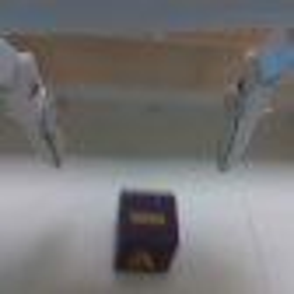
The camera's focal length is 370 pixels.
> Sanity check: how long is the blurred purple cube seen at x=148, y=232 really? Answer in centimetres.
5 cm.
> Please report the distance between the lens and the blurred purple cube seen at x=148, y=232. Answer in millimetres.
208 mm.
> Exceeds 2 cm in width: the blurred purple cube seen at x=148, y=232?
Yes.
